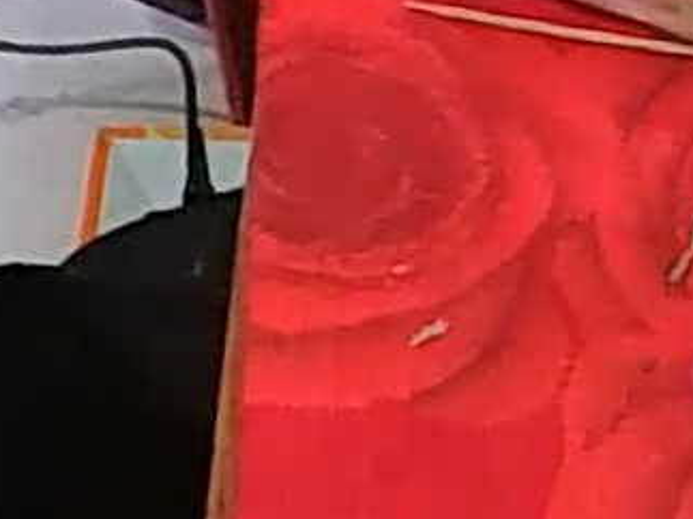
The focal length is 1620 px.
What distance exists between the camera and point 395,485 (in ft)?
0.882

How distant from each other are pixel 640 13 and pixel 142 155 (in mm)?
452

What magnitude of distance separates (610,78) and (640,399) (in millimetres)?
68

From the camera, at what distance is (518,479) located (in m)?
0.270

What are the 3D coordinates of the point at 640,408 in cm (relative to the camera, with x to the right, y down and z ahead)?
(5.0, 2.5, 27.7)

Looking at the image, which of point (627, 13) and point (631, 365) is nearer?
point (631, 365)

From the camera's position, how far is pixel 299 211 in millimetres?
293

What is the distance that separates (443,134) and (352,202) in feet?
0.075

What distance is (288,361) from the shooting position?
28.0cm

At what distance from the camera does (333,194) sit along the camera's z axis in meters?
0.296

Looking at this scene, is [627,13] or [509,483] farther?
[627,13]

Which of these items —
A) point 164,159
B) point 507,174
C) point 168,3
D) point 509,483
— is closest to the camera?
point 509,483

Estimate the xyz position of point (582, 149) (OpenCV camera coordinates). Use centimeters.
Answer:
(4.4, -2.1, 30.1)

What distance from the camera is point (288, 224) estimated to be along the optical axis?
29.3cm

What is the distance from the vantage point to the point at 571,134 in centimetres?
30.3

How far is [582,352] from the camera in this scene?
0.281m

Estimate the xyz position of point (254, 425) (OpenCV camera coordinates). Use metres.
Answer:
(-0.016, 0.028, 0.276)

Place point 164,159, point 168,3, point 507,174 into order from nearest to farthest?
point 507,174 < point 164,159 < point 168,3

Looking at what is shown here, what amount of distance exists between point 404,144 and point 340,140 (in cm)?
1.2

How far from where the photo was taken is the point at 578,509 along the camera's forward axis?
0.876 ft

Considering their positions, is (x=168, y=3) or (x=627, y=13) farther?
(x=168, y=3)

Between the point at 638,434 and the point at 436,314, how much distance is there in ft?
0.130
